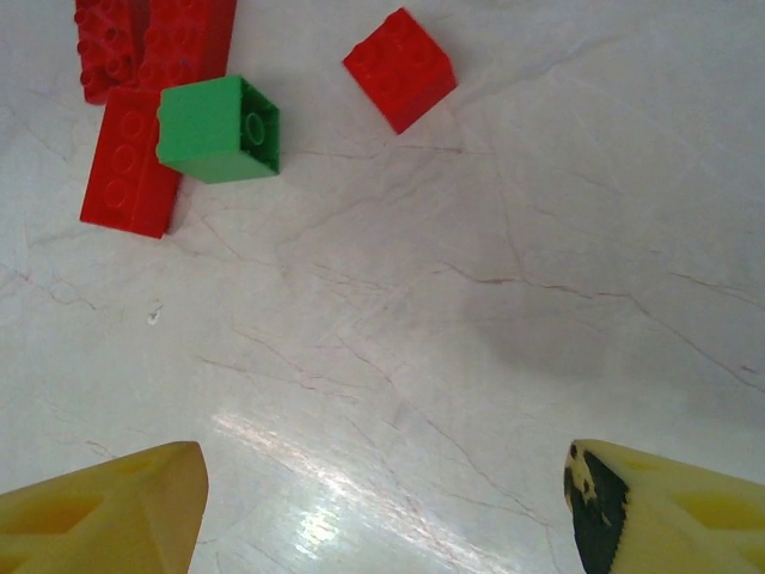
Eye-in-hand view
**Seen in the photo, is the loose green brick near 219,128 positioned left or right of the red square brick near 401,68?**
left

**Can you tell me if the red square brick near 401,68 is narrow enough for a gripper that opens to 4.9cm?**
yep

